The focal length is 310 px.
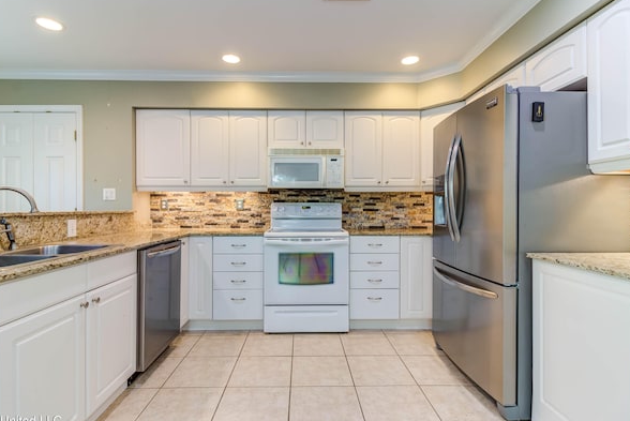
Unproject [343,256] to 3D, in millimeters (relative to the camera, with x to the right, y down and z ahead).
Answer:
(257, 420, 2795)

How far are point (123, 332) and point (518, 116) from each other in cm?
248

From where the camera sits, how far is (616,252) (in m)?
1.58

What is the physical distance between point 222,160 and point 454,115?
2122mm

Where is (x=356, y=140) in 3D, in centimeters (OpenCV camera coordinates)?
(41, -70, 311)

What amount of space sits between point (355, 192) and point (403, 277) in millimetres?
1033

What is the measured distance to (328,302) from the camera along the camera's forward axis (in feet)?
9.12

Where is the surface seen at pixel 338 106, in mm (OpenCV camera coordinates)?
(227, -1029, 3055)

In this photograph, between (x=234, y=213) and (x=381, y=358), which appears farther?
(x=234, y=213)

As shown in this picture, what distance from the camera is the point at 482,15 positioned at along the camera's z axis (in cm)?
210

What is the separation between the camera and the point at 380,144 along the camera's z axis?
311 centimetres

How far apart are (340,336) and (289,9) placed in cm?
257

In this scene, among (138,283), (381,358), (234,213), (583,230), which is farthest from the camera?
(234,213)

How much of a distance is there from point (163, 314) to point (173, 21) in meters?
2.08

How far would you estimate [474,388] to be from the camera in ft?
6.34

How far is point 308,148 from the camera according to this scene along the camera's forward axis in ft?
9.96

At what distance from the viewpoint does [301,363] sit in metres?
2.22

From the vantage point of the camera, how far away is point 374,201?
11.3ft

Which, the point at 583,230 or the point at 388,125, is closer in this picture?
the point at 583,230

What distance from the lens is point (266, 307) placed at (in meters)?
2.76

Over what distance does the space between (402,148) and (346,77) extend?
2.92ft

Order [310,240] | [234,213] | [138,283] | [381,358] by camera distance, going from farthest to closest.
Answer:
[234,213] → [310,240] → [381,358] → [138,283]

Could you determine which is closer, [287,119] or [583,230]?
[583,230]
